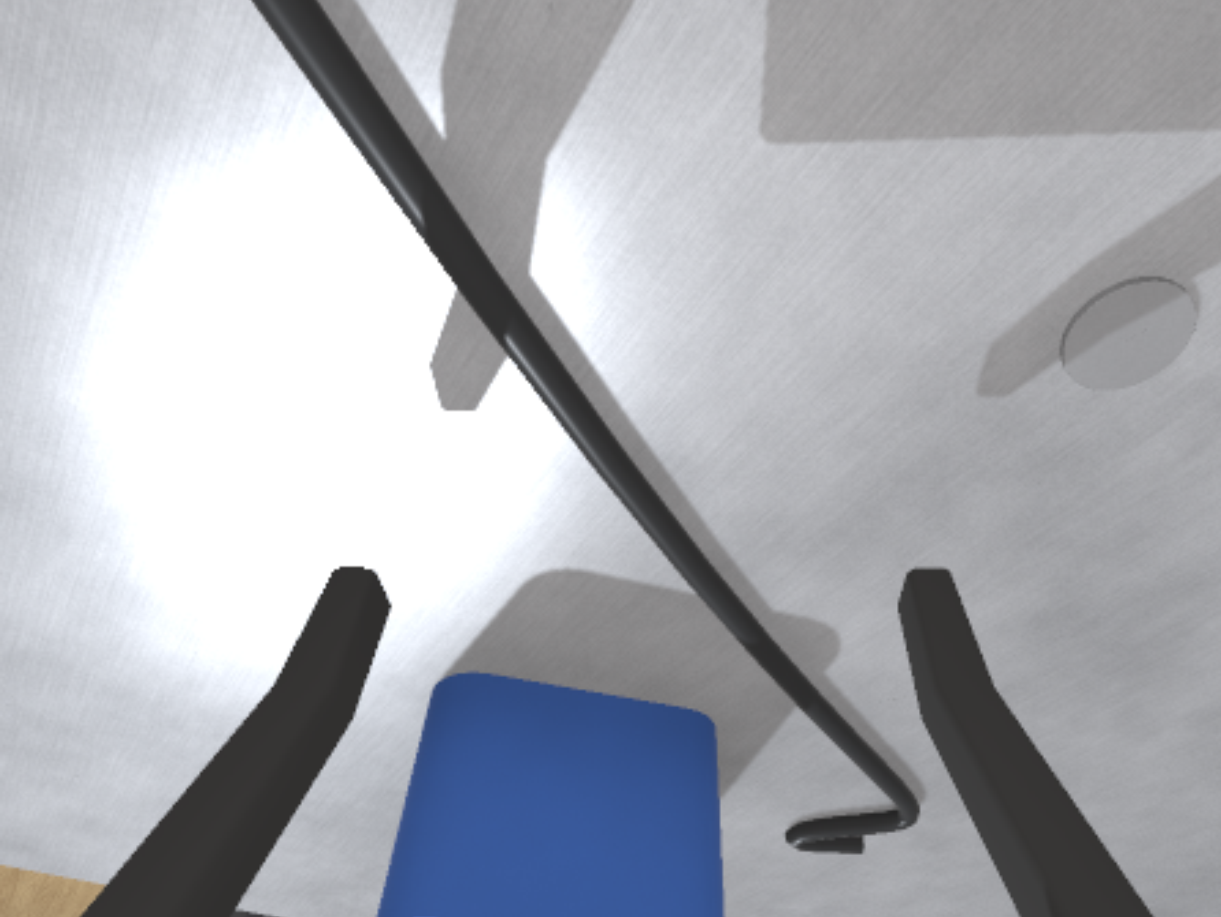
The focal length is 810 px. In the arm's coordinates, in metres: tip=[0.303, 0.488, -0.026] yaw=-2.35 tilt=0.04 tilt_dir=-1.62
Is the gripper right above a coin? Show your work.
Coin: pixel (1129, 332)
Where the gripper would land: (646, 468)
Gap right in the picture ≈ 0.084 m
Gap up in the picture ≈ 0.031 m
Picture right, in the arm's axes = (cos(yaw), sin(yaw)) = (cos(-2.35), sin(-2.35)) = (-0.703, -0.711)
Picture up, in the arm's axes = (-sin(yaw), cos(yaw)) = (0.711, -0.703)
Move = gap right × picture right + gap up × picture up = 0.084 × (-0.703, -0.711) + 0.031 × (0.711, -0.703) = (-0.037, -0.082) m
New position = tip + move = (0.303, 0.488) + (-0.037, -0.082) = (0.266, 0.406) m
Distance to move = √((-0.037)² + (-0.082)²) = 0.090 m
Lined up (within 0.02 m)? 0.090 ≥ 0.02, so no
